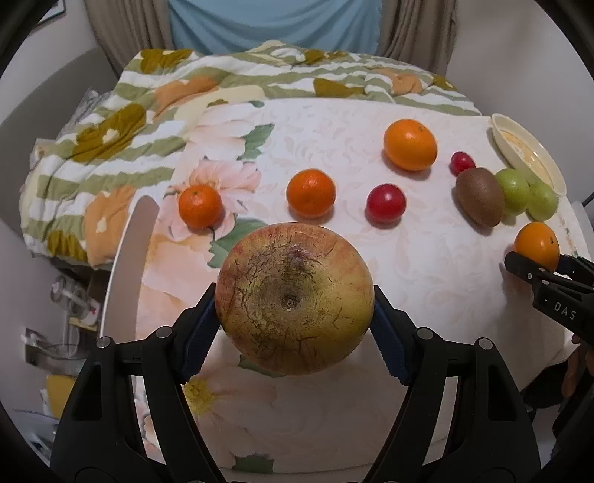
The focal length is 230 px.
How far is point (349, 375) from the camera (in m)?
0.119
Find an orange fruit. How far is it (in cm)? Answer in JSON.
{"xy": [409, 145], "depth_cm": 18.2}
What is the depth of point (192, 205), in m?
0.160
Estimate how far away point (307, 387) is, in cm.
11.6
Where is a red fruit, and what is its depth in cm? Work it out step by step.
Position in the image: (386, 201)
Opposite edges: (386, 183), (386, 223)
Size in the image = 223 - 183 = 40 px
Real size: about 3.1 cm
Depth = focal length * real size / size in the image = 230 * 3.1 / 40 = 17.8 cm
